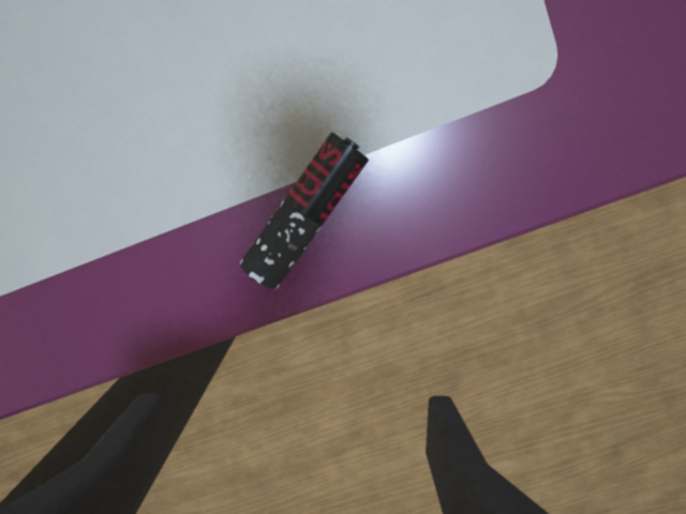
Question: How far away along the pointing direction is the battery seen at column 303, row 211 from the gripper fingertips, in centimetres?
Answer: 3.2 centimetres from the fingertips.

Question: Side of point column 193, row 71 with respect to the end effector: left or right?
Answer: Left, no doubt.

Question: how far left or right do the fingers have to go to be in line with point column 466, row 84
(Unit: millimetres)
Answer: About 51 millimetres to the right, I think.

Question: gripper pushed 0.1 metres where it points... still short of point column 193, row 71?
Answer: no

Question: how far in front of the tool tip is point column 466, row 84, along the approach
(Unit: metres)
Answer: 0.047 metres in the pointing direction.

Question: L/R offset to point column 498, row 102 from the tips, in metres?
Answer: Roughly 0.061 metres to the right for point column 498, row 102.

